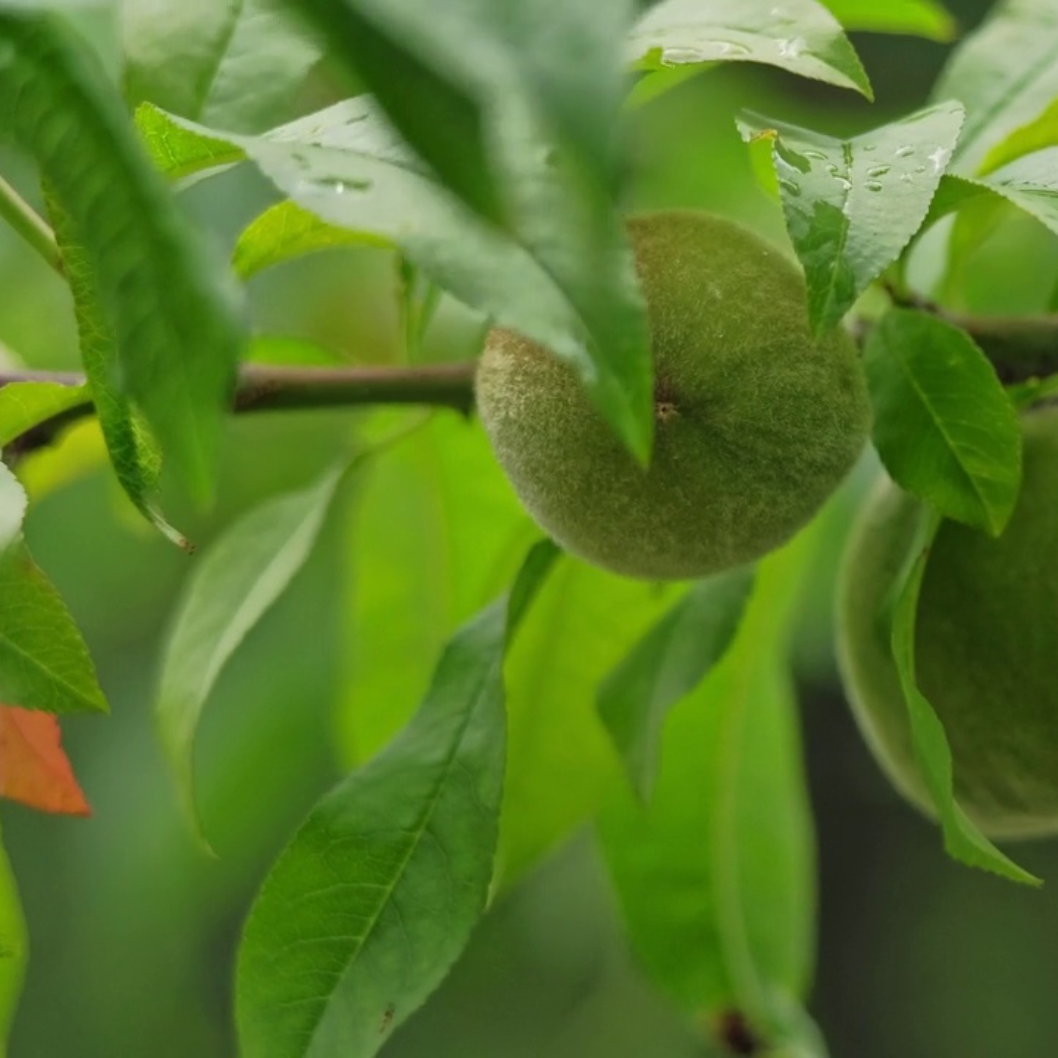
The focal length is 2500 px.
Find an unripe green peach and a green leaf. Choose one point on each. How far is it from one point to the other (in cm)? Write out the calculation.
Unripe green peach: at (1035, 635), depth: about 28.4 cm
Green leaf: at (388, 864), depth: about 25.9 cm
Difference in the image plane: about 7.4 cm
Depth difference = 28.4 - 25.9 = 2.5 cm
Straight-line distance = sqrt(difference in the image plane^2 + depth difference^2) = sqrt(7.4^2 + 2.5^2) = 7.8 cm
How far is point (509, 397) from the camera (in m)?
0.249
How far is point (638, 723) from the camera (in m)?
0.291
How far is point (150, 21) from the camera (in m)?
0.259
